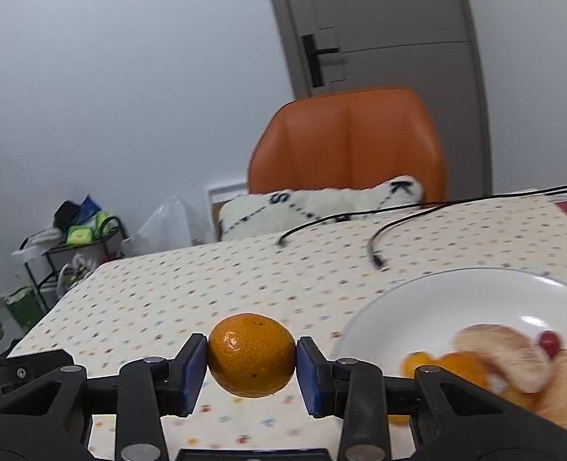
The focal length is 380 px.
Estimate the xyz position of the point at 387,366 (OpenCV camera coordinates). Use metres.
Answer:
(0.074, 0.094, 0.250)

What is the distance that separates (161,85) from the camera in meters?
1.644

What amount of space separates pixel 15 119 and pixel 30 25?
0.552 metres

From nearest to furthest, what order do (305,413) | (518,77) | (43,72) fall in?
1. (305,413)
2. (518,77)
3. (43,72)

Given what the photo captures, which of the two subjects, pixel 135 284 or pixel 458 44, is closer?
pixel 135 284

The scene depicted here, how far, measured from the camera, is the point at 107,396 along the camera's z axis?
3.23 inches

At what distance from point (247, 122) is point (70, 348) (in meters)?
1.467

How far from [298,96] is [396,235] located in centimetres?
129.8

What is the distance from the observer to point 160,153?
176.8 cm

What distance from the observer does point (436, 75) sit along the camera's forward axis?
60.17 inches

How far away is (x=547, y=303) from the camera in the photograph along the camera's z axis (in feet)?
0.789

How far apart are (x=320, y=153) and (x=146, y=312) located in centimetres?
62.7

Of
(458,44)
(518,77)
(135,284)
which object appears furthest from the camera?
(458,44)

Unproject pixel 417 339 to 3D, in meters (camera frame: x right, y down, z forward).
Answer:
(0.102, 0.080, 0.269)

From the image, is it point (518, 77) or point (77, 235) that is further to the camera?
point (77, 235)

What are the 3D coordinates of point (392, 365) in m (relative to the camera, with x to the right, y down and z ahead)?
(0.079, 0.094, 0.252)

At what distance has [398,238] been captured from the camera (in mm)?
460

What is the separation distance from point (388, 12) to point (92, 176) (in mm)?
1660

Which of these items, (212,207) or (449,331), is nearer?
(449,331)

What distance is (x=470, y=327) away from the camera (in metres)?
0.245

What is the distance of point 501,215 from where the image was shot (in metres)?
0.446

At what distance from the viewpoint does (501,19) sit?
1.152 metres

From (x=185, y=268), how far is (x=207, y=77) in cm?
135.8
